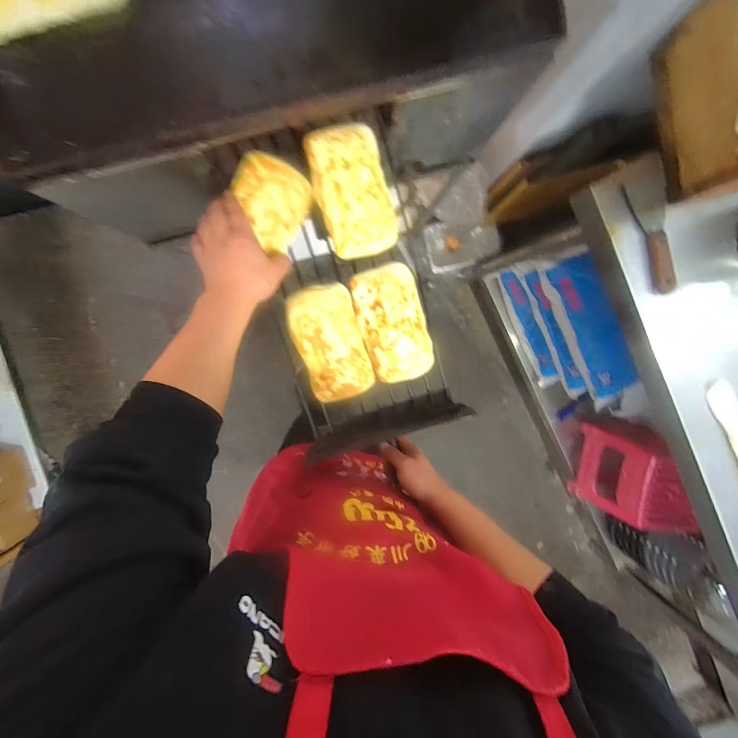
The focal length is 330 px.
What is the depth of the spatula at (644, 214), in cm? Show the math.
Opposite edges: (641, 156), (660, 294)
Physical size ~ 23.2 cm
Size in the image = sqrt((660 - 641)**2 + (294 - 156)**2) = 139 px
Distance from the camera = focal length * physical size / size in the image = 330 * 23.2 / 139 = 55.1 cm
